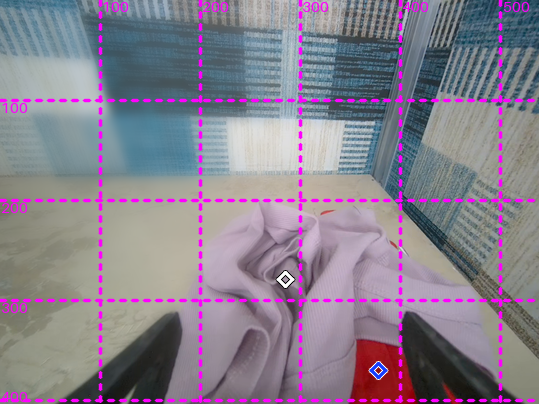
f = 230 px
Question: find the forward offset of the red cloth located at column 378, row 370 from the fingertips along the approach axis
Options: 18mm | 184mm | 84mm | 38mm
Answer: 18mm

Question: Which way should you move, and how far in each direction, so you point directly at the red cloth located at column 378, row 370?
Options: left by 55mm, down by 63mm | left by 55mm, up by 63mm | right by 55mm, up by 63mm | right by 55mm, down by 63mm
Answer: right by 55mm, down by 63mm

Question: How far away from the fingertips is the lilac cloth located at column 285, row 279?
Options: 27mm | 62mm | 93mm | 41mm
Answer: 62mm

